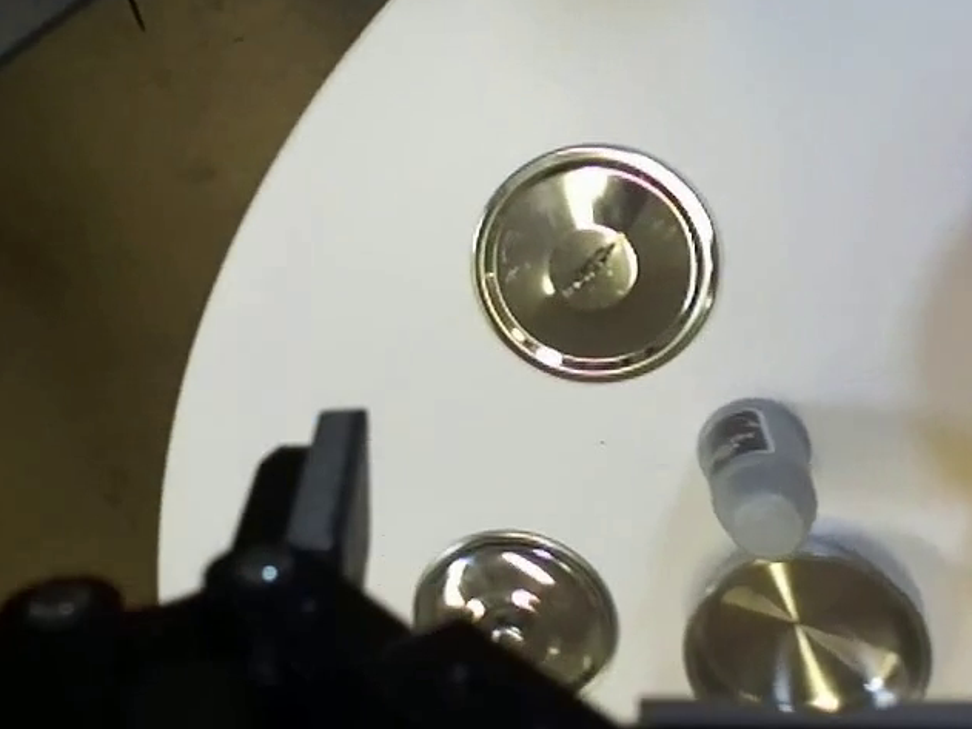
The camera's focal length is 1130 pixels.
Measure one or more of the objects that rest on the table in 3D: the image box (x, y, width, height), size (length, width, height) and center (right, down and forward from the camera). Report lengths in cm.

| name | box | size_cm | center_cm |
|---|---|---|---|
| small translucent plastic bottle | [698, 399, 118, 159] | [4.0, 3.1, 8.0] | [10.4, 3.9, 44.0] |

